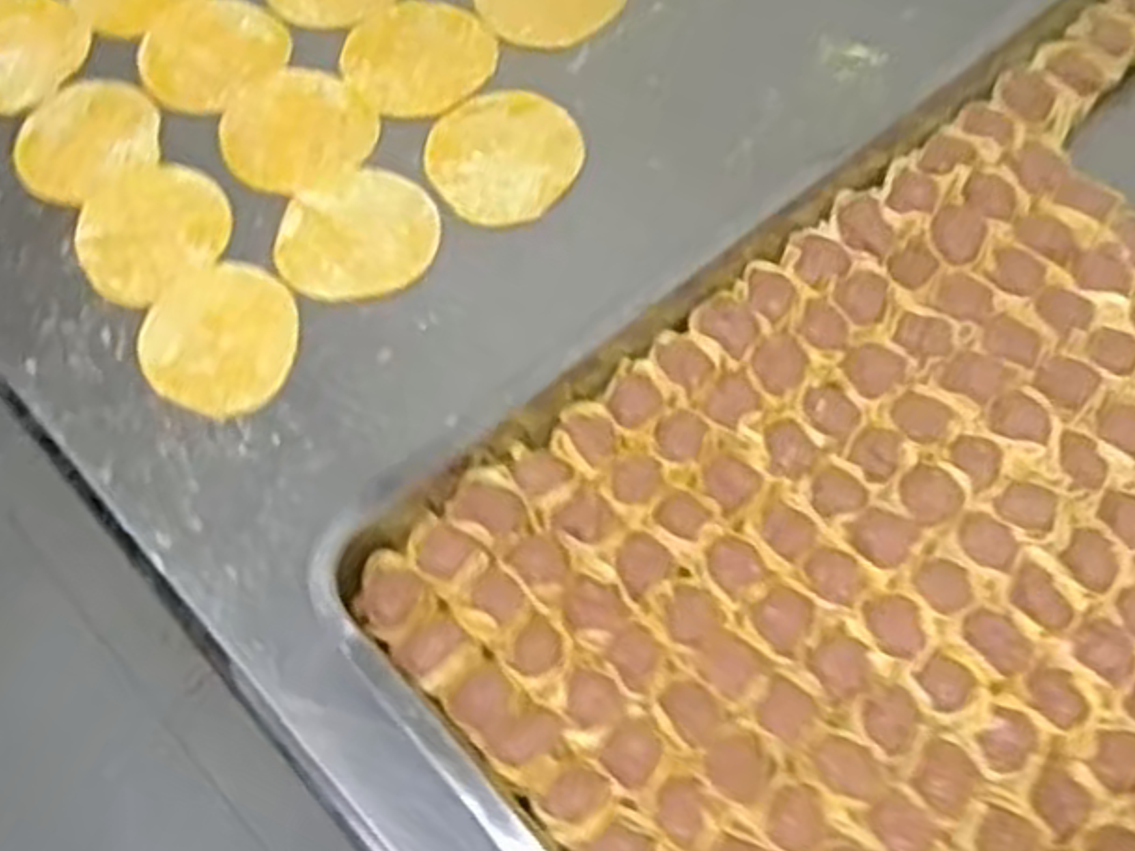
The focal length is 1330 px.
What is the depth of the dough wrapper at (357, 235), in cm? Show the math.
Edges: (274, 235), (442, 235)
Real size ≈ 8.7 cm
Size in pixels = 442 − 274 = 168 px
Distance from the camera = focal length × real size ÷ size in pixels = 1330 × 8.7 ÷ 168 = 68.9 cm
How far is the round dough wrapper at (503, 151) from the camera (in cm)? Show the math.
Edges: (421, 160), (585, 160)
Real size ≈ 8.7 cm
Size in pixels = 585 − 421 = 164 px
Distance from the camera = focal length × real size ÷ size in pixels = 1330 × 8.7 ÷ 164 = 70.6 cm
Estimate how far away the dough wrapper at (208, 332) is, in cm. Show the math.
Edges: (136, 339), (300, 339)
Real size ≈ 8.3 cm
Size in pixels = 300 − 136 = 164 px
Distance from the camera = focal length × real size ÷ size in pixels = 1330 × 8.3 ÷ 164 = 67.3 cm
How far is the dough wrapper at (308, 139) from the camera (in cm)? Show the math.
Edges: (217, 132), (380, 132)
Real size ≈ 8.9 cm
Size in pixels = 380 − 217 = 163 px
Distance from the camera = focal length × real size ÷ size in pixels = 1330 × 8.9 ÷ 163 = 72.6 cm
